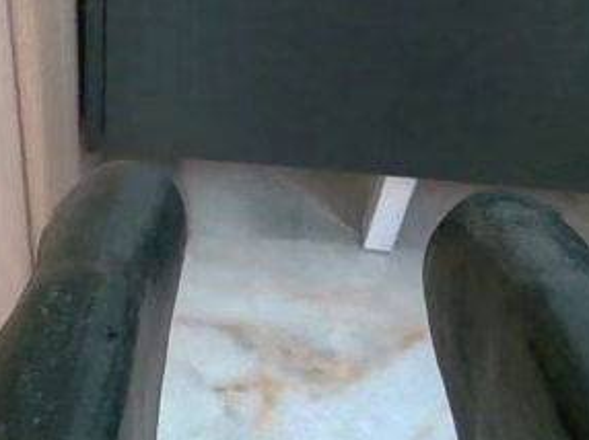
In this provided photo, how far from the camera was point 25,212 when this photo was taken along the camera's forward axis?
2.133 feet

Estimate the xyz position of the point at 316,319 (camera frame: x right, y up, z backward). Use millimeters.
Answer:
(24, -119, -1018)

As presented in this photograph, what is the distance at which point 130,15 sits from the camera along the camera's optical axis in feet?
2.352

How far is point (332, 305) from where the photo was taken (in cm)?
103.8

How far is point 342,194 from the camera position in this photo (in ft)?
3.866

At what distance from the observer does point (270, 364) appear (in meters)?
0.962

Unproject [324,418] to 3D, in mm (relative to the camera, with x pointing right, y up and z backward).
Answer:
(31, -216, -927)

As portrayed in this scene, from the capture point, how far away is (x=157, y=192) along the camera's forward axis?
9.8cm

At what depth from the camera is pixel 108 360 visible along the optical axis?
64 mm

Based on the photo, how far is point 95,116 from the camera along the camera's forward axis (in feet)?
2.609

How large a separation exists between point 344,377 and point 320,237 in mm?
217

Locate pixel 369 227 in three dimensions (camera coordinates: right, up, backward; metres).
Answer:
(0.094, -0.008, -1.083)

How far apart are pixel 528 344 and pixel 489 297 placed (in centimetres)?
1.2

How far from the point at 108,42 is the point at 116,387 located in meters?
0.710

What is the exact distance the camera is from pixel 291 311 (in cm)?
102.2

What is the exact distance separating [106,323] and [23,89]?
0.534m
